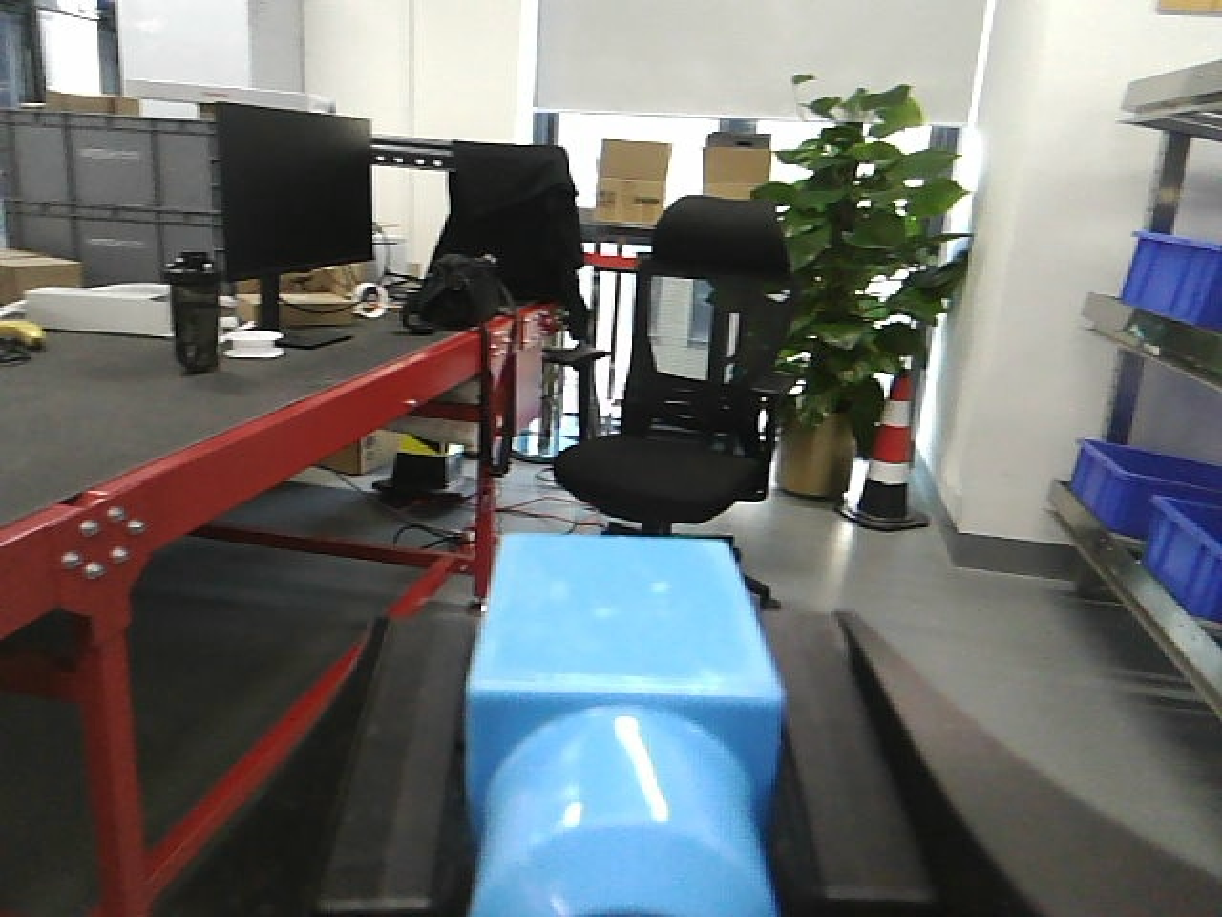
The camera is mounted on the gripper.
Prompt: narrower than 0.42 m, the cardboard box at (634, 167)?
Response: Yes.

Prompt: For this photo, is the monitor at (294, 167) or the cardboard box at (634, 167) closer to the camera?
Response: The monitor.

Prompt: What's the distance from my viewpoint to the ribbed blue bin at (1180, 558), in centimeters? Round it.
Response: ~193 cm.

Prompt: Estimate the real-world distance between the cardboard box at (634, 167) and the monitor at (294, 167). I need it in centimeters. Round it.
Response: ~162 cm.

